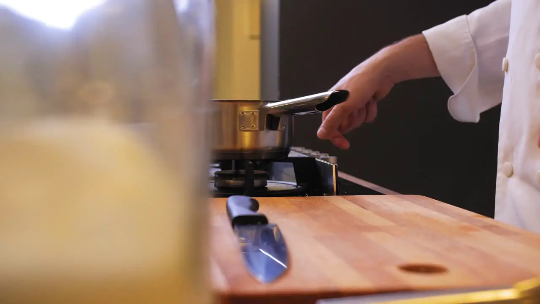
So how long's the burner cap?
Approximately 0.10 metres.
From the camera, how far is the burner cap?
About 1.36 metres from the camera.
Please report the distance between the lens and the stainless steel pot.
Roughly 1.35 metres from the viewpoint.
